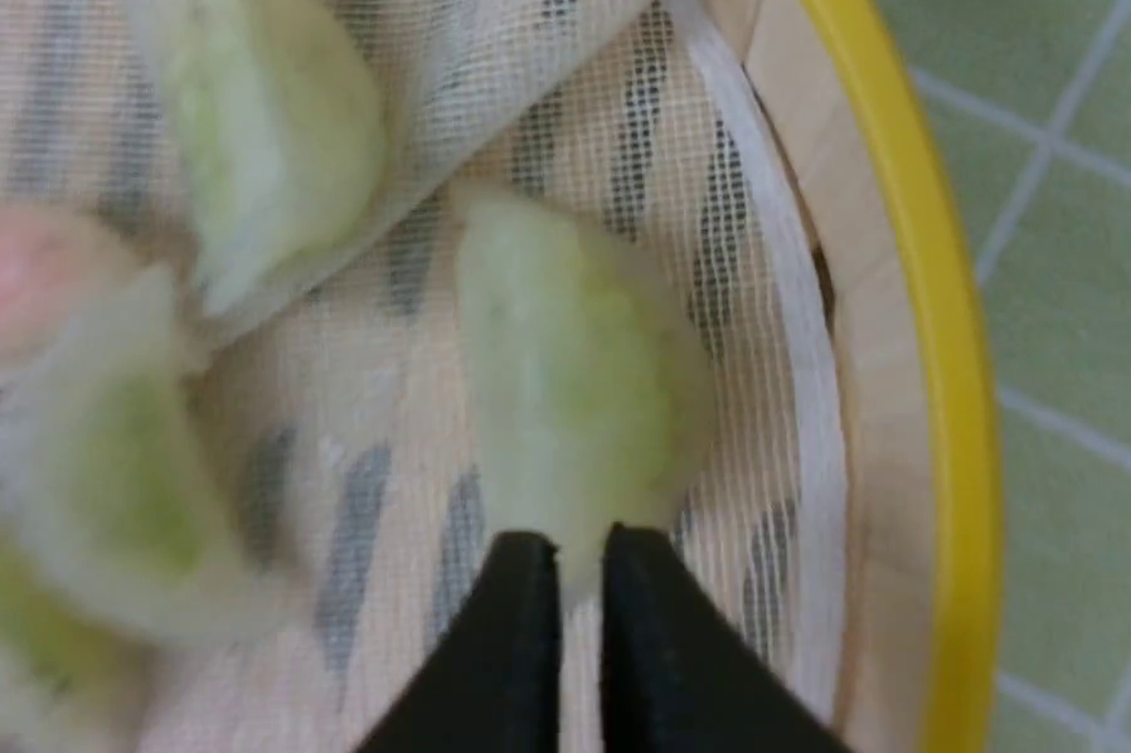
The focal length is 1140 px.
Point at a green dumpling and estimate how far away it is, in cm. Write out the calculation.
Position in the image: (577, 387)
Edges: (470, 403), (708, 371)
Span in pixels = sqrt((708 - 470)^2 + (403 - 371)^2) = 240 px
Actual span ≈ 2.9 cm
Depth = focal length * actual span / span in pixels = 1140 * 2.9 / 240 = 13.8 cm
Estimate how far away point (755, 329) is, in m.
0.140
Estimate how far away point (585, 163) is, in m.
0.142
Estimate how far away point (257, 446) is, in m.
0.146
